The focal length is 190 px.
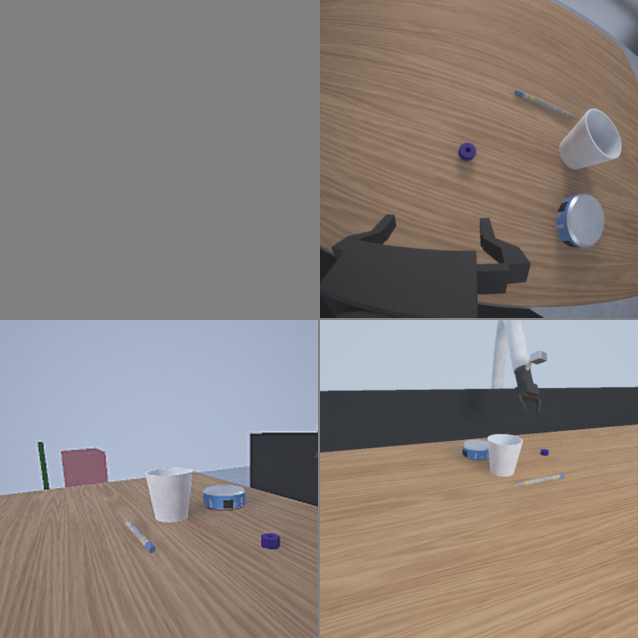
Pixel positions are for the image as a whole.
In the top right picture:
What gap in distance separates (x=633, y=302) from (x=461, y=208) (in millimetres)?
2010

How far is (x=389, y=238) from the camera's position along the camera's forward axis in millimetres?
208

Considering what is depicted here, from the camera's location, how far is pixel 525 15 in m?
0.52

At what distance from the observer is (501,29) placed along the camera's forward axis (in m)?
0.43

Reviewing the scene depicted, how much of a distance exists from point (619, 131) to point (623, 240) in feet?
0.89

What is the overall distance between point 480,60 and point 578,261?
0.42 metres

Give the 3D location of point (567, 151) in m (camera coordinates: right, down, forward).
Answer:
(0.147, -0.013, 0.298)

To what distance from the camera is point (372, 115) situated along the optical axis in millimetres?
260

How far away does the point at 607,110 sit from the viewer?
425 mm

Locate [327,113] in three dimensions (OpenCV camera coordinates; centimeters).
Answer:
(-24.5, -7.4, 23.9)

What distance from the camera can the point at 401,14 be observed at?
0.37m

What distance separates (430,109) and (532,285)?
30.5cm

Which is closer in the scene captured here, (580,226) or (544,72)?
(580,226)

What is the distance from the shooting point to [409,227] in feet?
0.72

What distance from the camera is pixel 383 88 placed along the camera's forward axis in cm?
28.0

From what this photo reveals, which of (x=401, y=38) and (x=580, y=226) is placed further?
(x=401, y=38)
